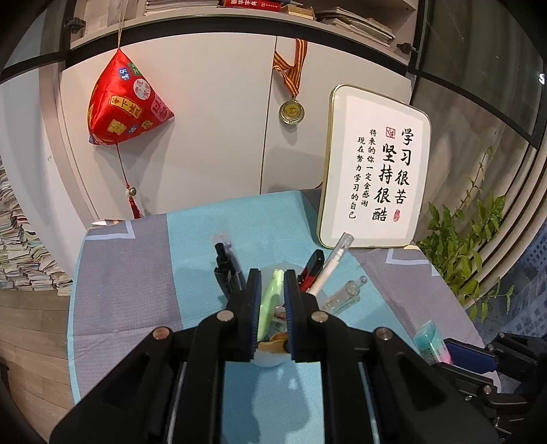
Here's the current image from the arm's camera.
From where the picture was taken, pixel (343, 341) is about 6.2cm away.
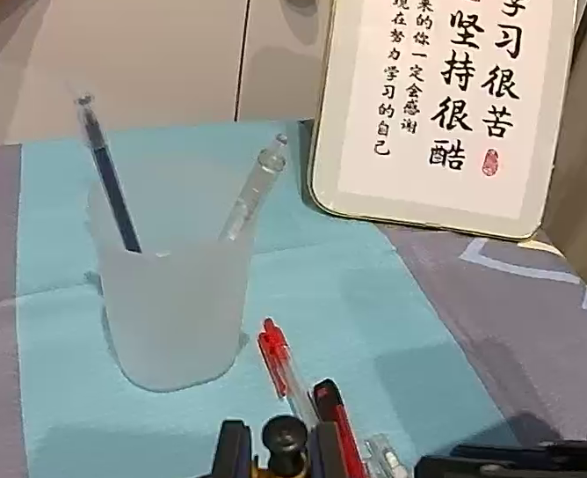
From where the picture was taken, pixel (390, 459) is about 24.9cm away.
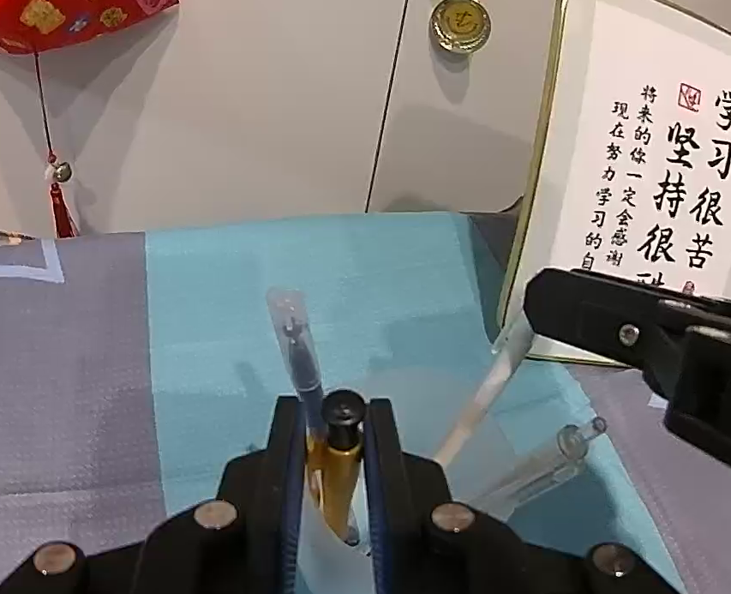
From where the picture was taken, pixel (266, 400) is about 27.5cm away.
